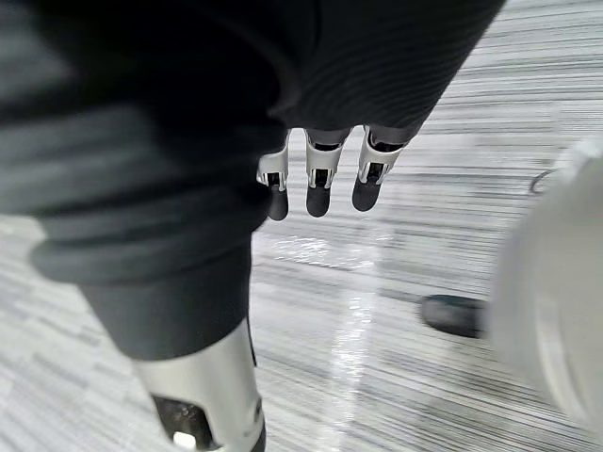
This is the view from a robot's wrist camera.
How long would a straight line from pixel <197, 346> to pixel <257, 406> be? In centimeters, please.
About 3.0 centimeters
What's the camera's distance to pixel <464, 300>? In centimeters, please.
About 46.7 centimeters
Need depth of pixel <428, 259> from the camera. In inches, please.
About 20.2 inches
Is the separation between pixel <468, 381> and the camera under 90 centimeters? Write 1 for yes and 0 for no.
1
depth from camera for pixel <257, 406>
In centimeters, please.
About 7.8 centimeters
